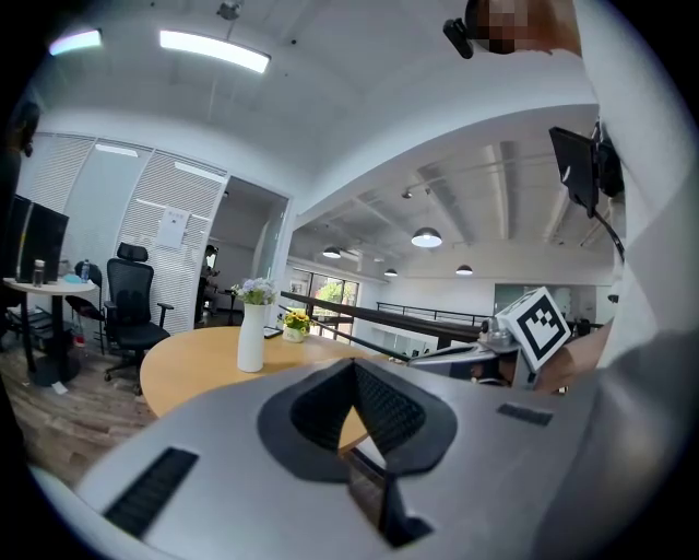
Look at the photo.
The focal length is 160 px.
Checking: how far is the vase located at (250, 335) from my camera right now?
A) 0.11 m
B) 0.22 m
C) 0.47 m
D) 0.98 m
C
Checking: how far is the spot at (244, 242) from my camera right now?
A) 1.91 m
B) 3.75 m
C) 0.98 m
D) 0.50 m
B
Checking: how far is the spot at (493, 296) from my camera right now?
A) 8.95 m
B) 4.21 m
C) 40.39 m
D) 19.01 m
B
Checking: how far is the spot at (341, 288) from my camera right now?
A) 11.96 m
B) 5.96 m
B
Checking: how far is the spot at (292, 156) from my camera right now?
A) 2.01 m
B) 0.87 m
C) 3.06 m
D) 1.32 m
A
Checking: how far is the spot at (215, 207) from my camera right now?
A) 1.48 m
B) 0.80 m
A
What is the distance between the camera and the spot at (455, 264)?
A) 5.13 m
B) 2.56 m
A
